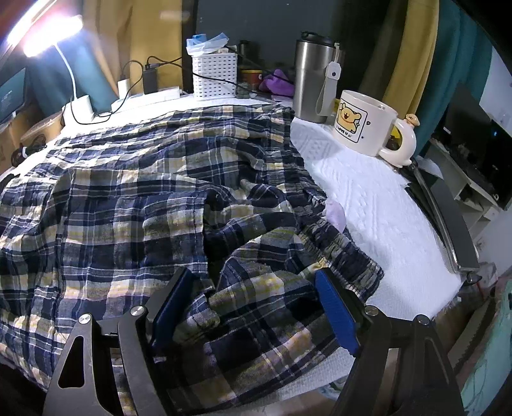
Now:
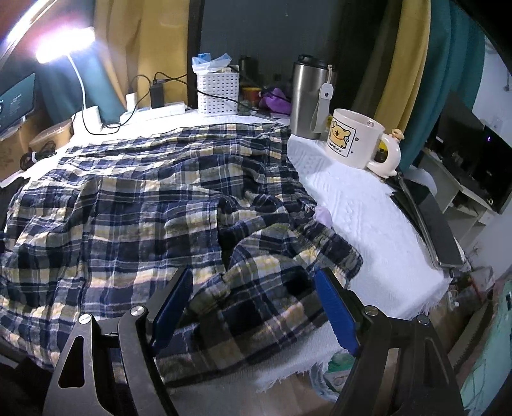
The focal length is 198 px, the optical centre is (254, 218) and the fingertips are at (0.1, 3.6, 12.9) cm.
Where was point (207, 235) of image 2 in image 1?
[191, 240]
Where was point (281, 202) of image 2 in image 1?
[283, 194]
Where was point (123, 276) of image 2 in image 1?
[97, 287]
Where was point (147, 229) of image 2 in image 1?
[122, 229]
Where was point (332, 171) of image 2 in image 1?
[342, 157]
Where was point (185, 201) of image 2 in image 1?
[166, 193]
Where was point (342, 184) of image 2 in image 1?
[353, 171]
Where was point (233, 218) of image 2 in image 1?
[224, 215]
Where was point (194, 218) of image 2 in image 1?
[176, 217]
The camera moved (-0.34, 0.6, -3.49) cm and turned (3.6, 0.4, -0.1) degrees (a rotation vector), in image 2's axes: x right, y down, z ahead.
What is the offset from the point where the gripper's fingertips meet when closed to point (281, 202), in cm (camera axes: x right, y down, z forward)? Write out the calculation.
In image 1: (283, 194)
Lens distortion: small
Corrected for the turn = (283, 194) rotated by (-3.6, -0.4, 0.1) degrees = (281, 207)
Shift in y = 207 - 202 = 5 px, too small to triangulate
Depth by eye ≈ 18.1 cm
Right of the camera = (x - centre x) × depth / focal length = (281 - 254) × 18.1 / 198 = 2.5 cm
Down from the camera = (y - centre y) × depth / focal length = (202 - 218) × 18.1 / 198 = -1.5 cm
Offset = (right, down, depth) - fingertips = (2.5, -1.5, 18.1) - (0.1, 3.6, 12.9) = (2.4, -5.1, 5.2) cm
Between the fingers? no
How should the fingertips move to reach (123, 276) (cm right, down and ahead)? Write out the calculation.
In image 1: (97, 287)
Lens distortion: too large to triangulate
Depth by eye ≈ 12.6 cm
Right of the camera ≈ -10.3 cm
Down from the camera ≈ 4.6 cm
Offset = (right, down, depth) - fingertips = (-10.3, 4.6, 12.6) - (0.1, 3.6, 12.9) = (-10.4, 1.0, -0.3) cm
Between the fingers? no
